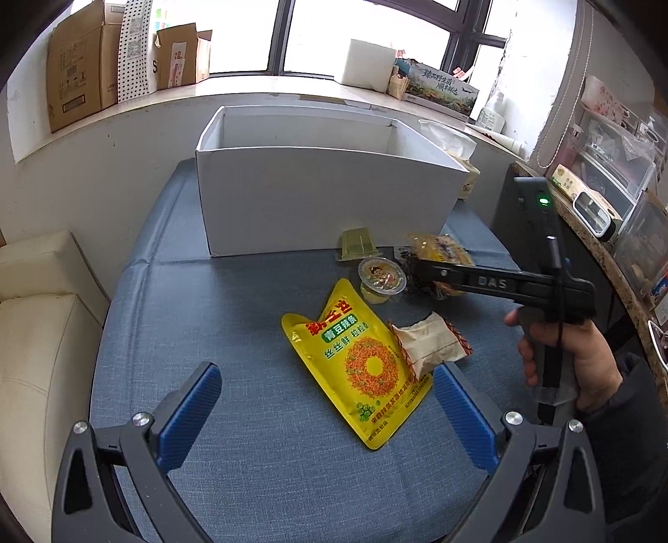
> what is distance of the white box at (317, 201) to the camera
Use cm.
23.3
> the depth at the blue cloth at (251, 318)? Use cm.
21.7
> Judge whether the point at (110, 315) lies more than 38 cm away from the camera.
no
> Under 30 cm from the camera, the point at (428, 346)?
yes
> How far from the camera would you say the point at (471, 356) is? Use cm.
23.0
